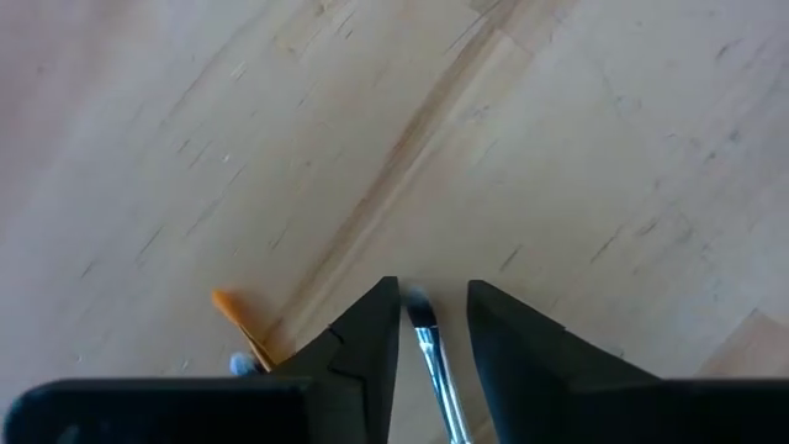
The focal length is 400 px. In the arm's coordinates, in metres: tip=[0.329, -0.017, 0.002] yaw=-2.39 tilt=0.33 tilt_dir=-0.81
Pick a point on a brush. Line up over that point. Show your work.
Brush: pixel (428, 352)
Spot straight below the gripper: (434, 295)
Error right in the image ≈ -0.002 m
Error up in the image ≈ -0.015 m
Image right, in the arm's axes = (cos(yaw), sin(yaw)) = (cos(-2.39), sin(-2.39)) = (-0.731, -0.683)
Image up, in the arm's axes = (-sin(yaw), cos(yaw)) = (0.683, -0.731)
Move = error right · image right + error up · image up = -0.002 · (-0.731, -0.683) + (-0.015) · (0.683, -0.731) = (-0.009, 0.012) m
New position = tip + move = (0.329, -0.017) + (-0.009, 0.012) = (0.320, -0.005) m
Distance to move = √((-0.009)² + 0.012²) = 0.015 m
Lined up already (within 0.02 m)? 0.015 < 0.02, so yes
